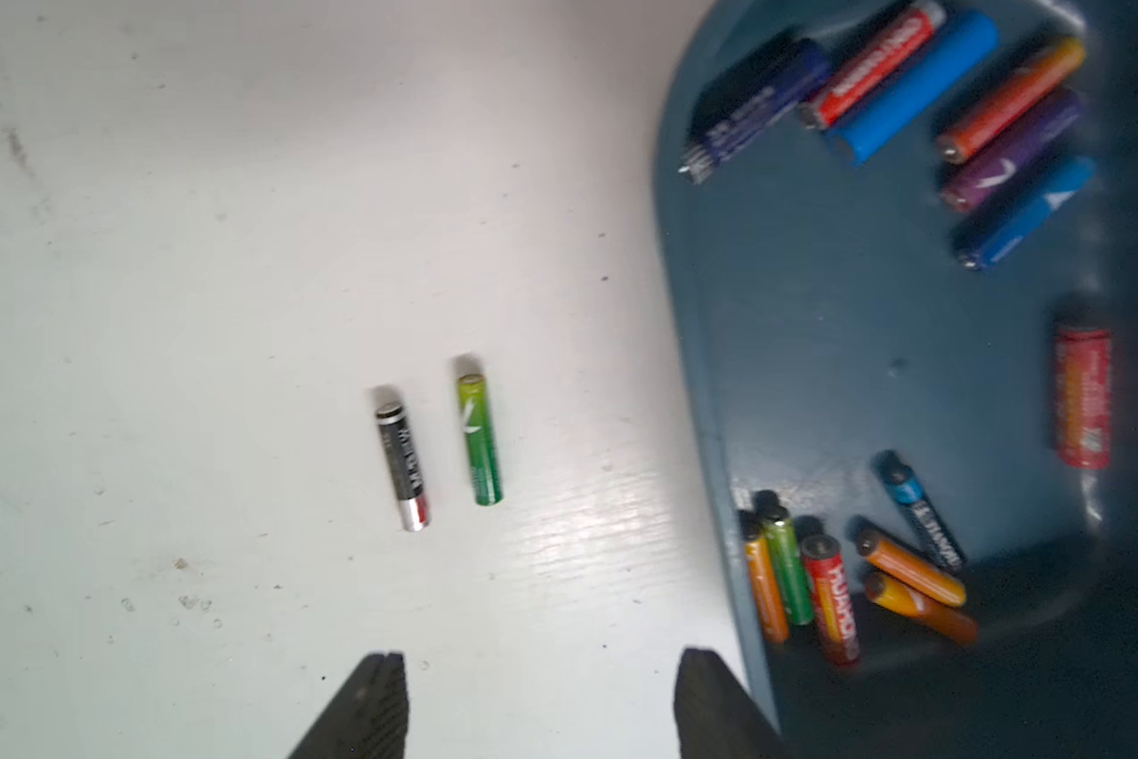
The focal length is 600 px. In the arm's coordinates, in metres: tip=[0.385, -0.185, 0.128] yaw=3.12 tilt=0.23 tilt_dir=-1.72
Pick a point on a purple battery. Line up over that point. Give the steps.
Purple battery: at (1010, 154)
Going straight down, the gripper lands at: (539, 412)
Offset right in the image ≈ 0.142 m
Offset up in the image ≈ 0.080 m
Image right, in the arm's axes = (cos(yaw), sin(yaw)) = (cos(3.12), sin(3.12)) = (-1.000, 0.022)
Image up, in the arm's axes = (-sin(yaw), cos(yaw)) = (-0.022, -1.000)
Move = offset right × image right + offset up × image up = 0.142 × (-1.000, 0.022) + 0.080 × (-0.022, -1.000) = (-0.144, -0.077) m
Target = tip + move = (0.385, -0.185) + (-0.144, -0.077) = (0.241, -0.262) m
Length of the move = √((-0.144)² + (-0.077)²) = 0.163 m
Lined up before the move (within 0.02 m)? 0.163 ≥ 0.02, so no
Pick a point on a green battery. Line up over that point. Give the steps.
Green battery: at (470, 387)
Going straight down, the gripper lands at: (539, 412)
Offset right in the image ≈ -0.023 m
Offset up in the image ≈ 0.012 m
Image right, in the arm's axes = (cos(yaw), sin(yaw)) = (cos(3.12), sin(3.12)) = (-1.000, 0.022)
Image up, in the arm's axes = (-sin(yaw), cos(yaw)) = (-0.022, -1.000)
Move = offset right × image right + offset up × image up = -0.023 × (-1.000, 0.022) + 0.012 × (-0.022, -1.000) = (0.023, -0.013) m
Target = tip + move = (0.385, -0.185) + (0.023, -0.013) = (0.408, -0.198) m
Length of the move = √(0.023² + (-0.013)²) = 0.026 m
Lined up before the move (within 0.02 m)? 0.026 ≥ 0.02, so no
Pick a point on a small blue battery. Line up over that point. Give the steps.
Small blue battery: at (968, 39)
Going straight down, the gripper lands at: (539, 412)
Offset right in the image ≈ 0.123 m
Offset up in the image ≈ 0.110 m
Image right, in the arm's axes = (cos(yaw), sin(yaw)) = (cos(3.12), sin(3.12)) = (-1.000, 0.022)
Image up, in the arm's axes = (-sin(yaw), cos(yaw)) = (-0.022, -1.000)
Move = offset right × image right + offset up × image up = 0.123 × (-1.000, 0.022) + 0.110 × (-0.022, -1.000) = (-0.125, -0.107) m
Target = tip + move = (0.385, -0.185) + (-0.125, -0.107) = (0.260, -0.292) m
Length of the move = √((-0.125)² + (-0.107)²) = 0.165 m
Lined up before the move (within 0.02 m)? 0.165 ≥ 0.02, so no
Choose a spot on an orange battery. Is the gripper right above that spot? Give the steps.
Orange battery: at (1057, 61)
Going straight down, the gripper lands at: (539, 412)
Offset right in the image ≈ 0.151 m
Offset up in the image ≈ 0.104 m
Image right, in the arm's axes = (cos(yaw), sin(yaw)) = (cos(3.12), sin(3.12)) = (-1.000, 0.022)
Image up, in the arm's axes = (-sin(yaw), cos(yaw)) = (-0.022, -1.000)
Move = offset right × image right + offset up × image up = 0.151 × (-1.000, 0.022) + 0.104 × (-0.022, -1.000) = (-0.153, -0.101) m
Target = tip + move = (0.385, -0.185) + (-0.153, -0.101) = (0.232, -0.286) m
Length of the move = √((-0.153)² + (-0.101)²) = 0.183 m
Lined up (within 0.02 m)? 0.183 ≥ 0.02, so no
